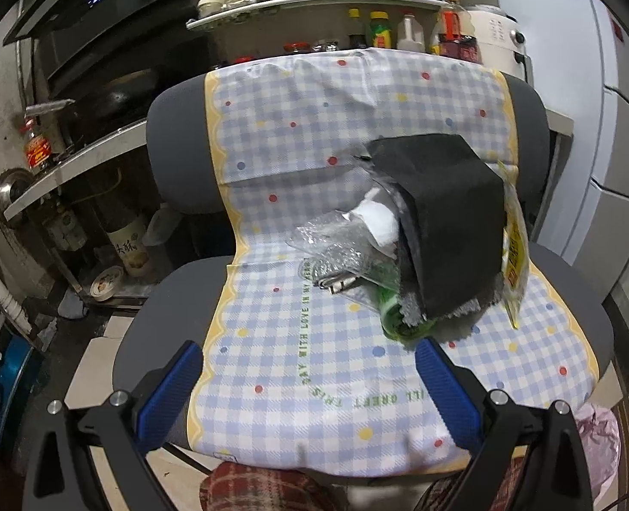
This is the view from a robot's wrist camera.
(1) How far does the camera sit from pixel (158, 287)? Answer in cm.
Solution: 42.7 centimetres.
(2) What's the camera depth reading for pixel (467, 182)? Answer in cm.
Solution: 23.6 centimetres.
(3) I'm trying to figure out if pixel (433, 282) or pixel (485, 136) is closer to the camera. Which?
Solution: Pixel (433, 282).
(4) How far does the camera sit from pixel (349, 285)? Answer in cm.
Solution: 38.4 centimetres.
